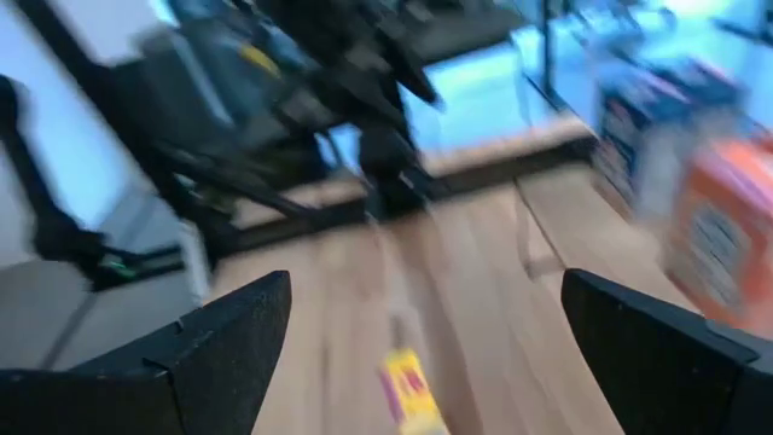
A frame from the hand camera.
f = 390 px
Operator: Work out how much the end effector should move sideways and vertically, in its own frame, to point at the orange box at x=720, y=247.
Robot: right: 8.3 inches; down: 2.2 inches
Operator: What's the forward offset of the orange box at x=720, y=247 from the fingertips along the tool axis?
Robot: 5.7 inches
